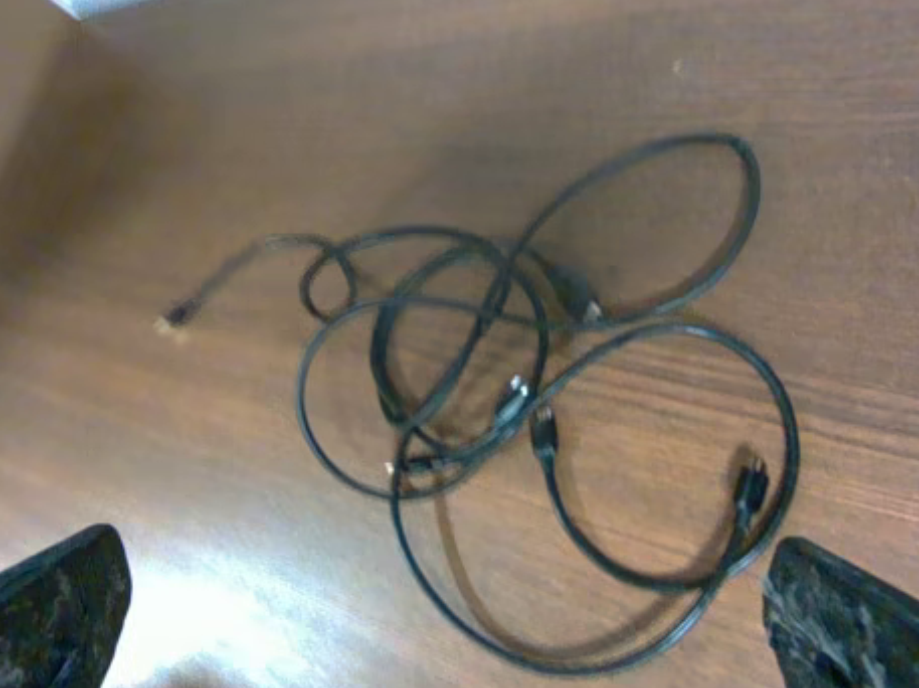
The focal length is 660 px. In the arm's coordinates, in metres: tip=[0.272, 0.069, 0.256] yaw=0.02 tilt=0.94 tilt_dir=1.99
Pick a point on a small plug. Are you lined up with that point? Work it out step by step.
Small plug: at (545, 445)
Going straight down, the gripper lands at: (716, 606)
Gap right in the picture ≈ -0.079 m
Gap up in the picture ≈ 0.086 m
Picture right, in the arm's axes = (cos(yaw), sin(yaw)) = (cos(0.02), sin(0.02)) = (1.000, 0.020)
Picture up, in the arm's axes = (-sin(yaw), cos(yaw)) = (-0.020, 1.000)
Move = gap right × picture right + gap up × picture up = -0.079 × (1.000, 0.020) + 0.086 × (-0.020, 1.000) = (-0.081, 0.084) m
Target = tip + move = (0.272, 0.069) + (-0.081, 0.084) = (0.191, 0.153) m
Length of the move = √((-0.081)² + 0.084²) = 0.117 m
Lined up (within 0.02 m)? 0.117 ≥ 0.02, so no
